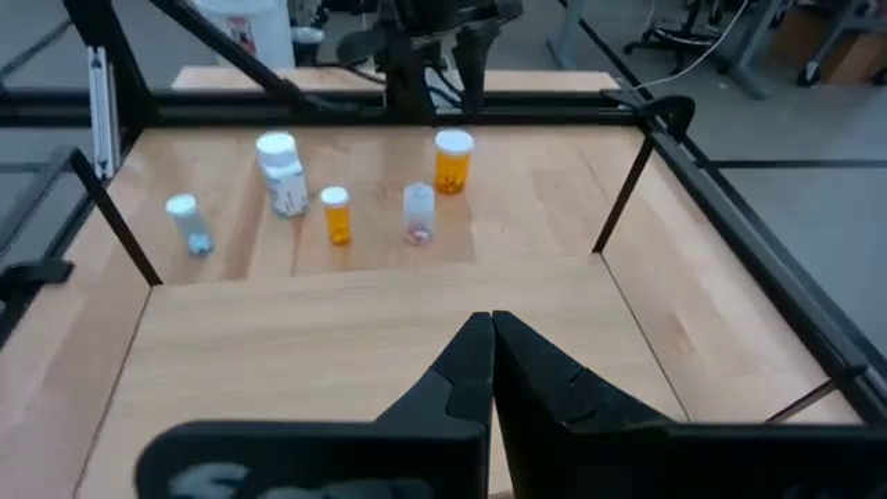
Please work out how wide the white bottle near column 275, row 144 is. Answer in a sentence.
A grasp on the white bottle near column 275, row 144 requires a jaw opening of about 3.7 centimetres.
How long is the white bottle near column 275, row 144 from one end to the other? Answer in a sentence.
Taking its longest dimension, the white bottle near column 275, row 144 measures about 9.3 centimetres.
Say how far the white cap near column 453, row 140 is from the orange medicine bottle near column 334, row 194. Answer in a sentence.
The white cap near column 453, row 140 and the orange medicine bottle near column 334, row 194 sit about 15.8 centimetres from each other.
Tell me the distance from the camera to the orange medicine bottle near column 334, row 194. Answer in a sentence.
Looking through the camera, the orange medicine bottle near column 334, row 194 is about 44.4 centimetres away.
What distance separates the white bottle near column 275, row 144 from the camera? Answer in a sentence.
The white bottle near column 275, row 144 lies at roughly 46.0 centimetres from the camera.
